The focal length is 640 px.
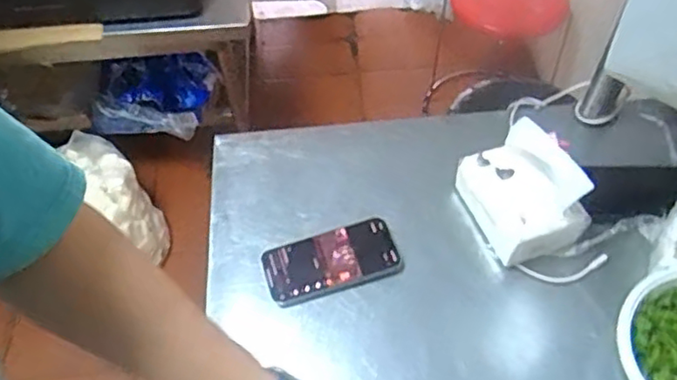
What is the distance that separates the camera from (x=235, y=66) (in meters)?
1.541

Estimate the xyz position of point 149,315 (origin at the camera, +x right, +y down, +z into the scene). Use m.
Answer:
(-0.127, 0.084, 0.429)

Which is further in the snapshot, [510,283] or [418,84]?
[418,84]

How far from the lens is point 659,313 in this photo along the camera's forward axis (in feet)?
2.039

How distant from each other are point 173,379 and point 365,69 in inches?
69.56

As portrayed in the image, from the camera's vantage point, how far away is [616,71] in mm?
589

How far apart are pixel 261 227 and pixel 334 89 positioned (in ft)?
4.755

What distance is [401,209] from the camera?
0.730 meters

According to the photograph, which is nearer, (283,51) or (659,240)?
(659,240)

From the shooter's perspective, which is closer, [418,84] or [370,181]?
[370,181]

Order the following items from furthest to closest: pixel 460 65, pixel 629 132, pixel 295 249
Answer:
pixel 460 65, pixel 629 132, pixel 295 249

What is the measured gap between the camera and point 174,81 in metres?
1.620

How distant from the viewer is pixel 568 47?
77.97 inches

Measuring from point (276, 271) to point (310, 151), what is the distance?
17.2 centimetres

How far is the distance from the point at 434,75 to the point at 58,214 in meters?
1.755

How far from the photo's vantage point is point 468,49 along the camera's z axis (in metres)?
2.043

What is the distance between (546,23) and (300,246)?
3.574 feet

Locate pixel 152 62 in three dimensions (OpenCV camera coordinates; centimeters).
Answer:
(-47.5, -32.6, 162.7)

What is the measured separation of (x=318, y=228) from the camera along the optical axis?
2.374 ft

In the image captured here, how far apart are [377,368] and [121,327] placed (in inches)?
11.27

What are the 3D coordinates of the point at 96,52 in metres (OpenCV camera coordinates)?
(-0.538, -0.305, 1.419)

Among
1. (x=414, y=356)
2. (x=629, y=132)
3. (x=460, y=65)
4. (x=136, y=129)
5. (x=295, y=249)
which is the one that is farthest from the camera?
(x=460, y=65)

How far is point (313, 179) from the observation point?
2.515 feet
